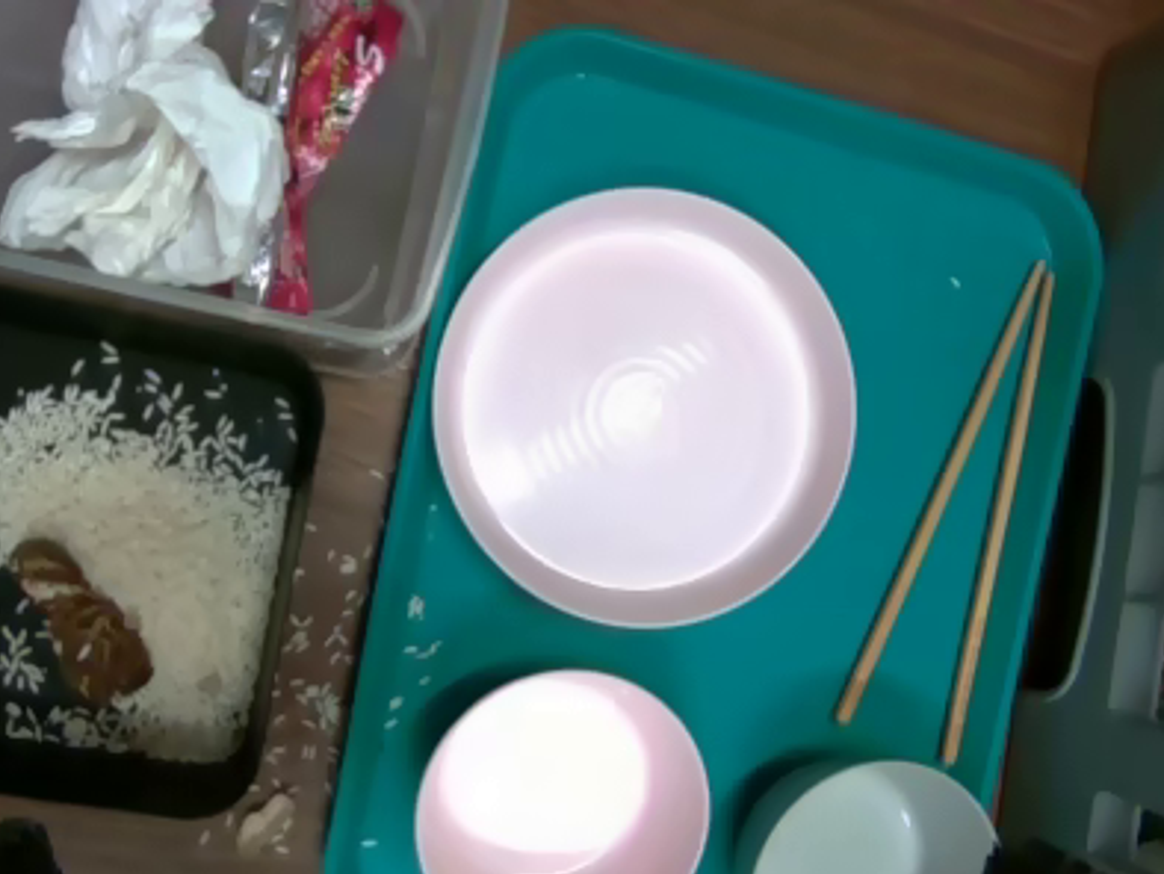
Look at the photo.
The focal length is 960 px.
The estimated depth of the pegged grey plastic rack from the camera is 395 mm.
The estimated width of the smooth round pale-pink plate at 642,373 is 186 mm.
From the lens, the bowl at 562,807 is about 426 mm away.
